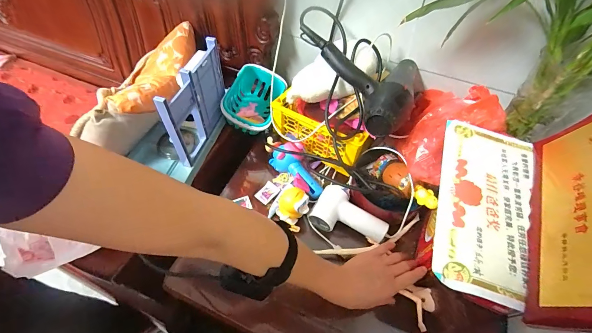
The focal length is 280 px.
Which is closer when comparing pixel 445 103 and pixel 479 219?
pixel 479 219

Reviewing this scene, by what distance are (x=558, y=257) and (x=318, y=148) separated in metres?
0.442

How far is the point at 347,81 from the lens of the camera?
56.6cm

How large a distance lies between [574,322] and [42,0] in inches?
58.96

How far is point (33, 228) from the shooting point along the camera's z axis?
0.183m

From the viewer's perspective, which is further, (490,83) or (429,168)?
(490,83)

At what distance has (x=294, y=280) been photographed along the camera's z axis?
375 millimetres

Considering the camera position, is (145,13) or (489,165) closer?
(489,165)

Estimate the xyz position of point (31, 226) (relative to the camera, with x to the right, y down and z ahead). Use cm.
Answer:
(-17.0, 3.9, 18.2)

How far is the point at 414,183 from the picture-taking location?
568 millimetres

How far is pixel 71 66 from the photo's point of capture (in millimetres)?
1056

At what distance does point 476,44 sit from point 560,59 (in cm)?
15.9

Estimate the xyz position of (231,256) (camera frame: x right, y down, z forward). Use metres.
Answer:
(-0.071, 0.100, 0.313)

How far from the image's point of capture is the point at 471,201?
425 mm

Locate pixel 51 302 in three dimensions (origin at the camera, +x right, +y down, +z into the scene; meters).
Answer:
(-0.530, 0.294, 0.614)

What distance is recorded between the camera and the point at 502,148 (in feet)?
1.593

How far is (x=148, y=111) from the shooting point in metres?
0.551

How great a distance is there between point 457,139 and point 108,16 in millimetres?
1061

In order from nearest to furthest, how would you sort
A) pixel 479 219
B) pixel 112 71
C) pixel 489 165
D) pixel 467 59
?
pixel 479 219, pixel 489 165, pixel 467 59, pixel 112 71

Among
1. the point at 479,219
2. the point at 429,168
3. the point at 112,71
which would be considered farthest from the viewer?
the point at 112,71

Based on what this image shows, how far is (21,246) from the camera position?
484 millimetres

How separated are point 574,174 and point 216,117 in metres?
0.639

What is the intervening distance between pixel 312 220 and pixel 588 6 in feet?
1.771
